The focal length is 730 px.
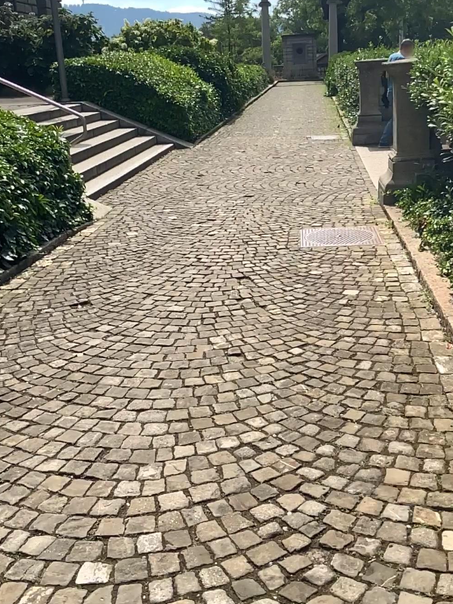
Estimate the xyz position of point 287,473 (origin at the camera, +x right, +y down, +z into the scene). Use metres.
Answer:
(0.22, 0.62, 2.67)

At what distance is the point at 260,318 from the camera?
4.27 metres

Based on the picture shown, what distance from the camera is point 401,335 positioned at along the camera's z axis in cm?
388

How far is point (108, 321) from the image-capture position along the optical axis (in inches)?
176

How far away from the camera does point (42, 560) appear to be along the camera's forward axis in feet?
7.46

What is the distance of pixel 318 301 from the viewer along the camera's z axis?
4485mm

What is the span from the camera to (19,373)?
377 cm

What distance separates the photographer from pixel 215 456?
2817 millimetres

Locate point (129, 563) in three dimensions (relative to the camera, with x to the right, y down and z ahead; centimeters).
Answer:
(-29, 78, 223)

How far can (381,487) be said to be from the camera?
8.32 ft

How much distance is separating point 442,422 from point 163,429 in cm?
114

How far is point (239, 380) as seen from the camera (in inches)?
137

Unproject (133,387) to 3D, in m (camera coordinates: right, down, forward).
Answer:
(-0.44, 0.40, 3.47)

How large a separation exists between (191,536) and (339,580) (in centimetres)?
50
